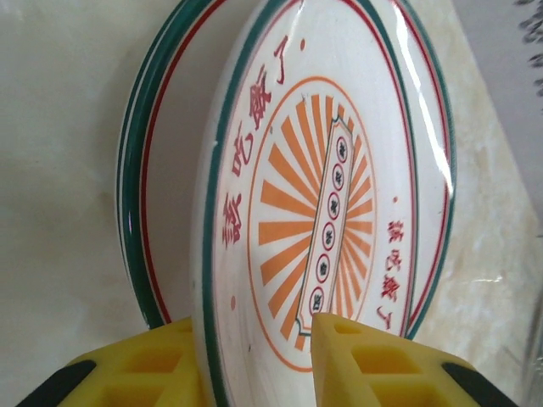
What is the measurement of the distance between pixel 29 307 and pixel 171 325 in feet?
0.18

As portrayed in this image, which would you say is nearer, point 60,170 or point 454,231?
point 60,170

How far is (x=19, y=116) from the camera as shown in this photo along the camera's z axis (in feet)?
0.32

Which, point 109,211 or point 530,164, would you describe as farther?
point 530,164

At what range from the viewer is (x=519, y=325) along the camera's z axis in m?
0.43

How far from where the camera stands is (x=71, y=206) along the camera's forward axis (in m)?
0.11

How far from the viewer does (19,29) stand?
9.6cm

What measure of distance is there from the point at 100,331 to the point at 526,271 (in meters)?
0.51

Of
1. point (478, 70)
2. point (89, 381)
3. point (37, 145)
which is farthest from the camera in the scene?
point (478, 70)

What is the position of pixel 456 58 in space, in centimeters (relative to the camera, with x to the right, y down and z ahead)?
(15.1, -11.7, 26.2)

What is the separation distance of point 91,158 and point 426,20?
0.777 ft

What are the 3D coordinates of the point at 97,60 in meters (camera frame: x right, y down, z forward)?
(-0.055, -0.048, 0.109)

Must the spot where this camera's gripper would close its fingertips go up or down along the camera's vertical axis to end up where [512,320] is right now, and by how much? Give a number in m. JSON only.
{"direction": "down", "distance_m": 0.110}

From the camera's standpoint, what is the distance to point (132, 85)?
4.56 inches

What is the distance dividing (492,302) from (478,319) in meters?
0.04

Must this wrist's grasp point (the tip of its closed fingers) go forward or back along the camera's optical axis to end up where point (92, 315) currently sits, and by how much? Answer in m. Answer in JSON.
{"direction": "forward", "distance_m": 0.021}

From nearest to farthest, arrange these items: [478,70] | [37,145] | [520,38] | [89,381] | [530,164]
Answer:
1. [89,381]
2. [37,145]
3. [520,38]
4. [478,70]
5. [530,164]

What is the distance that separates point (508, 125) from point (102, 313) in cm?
38.6

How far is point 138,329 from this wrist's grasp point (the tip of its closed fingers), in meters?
0.06

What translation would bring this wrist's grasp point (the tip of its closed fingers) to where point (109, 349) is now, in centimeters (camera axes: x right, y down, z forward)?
(-3.3, -0.4, -2.5)

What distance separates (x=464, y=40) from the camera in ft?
0.88

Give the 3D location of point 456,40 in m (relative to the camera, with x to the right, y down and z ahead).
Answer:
(0.150, -0.131, 0.260)

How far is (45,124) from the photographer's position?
102 mm

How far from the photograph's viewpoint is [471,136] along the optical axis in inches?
11.49

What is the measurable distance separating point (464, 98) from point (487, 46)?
0.04 m

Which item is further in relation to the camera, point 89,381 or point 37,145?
point 37,145

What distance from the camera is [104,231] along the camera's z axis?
4.52 inches
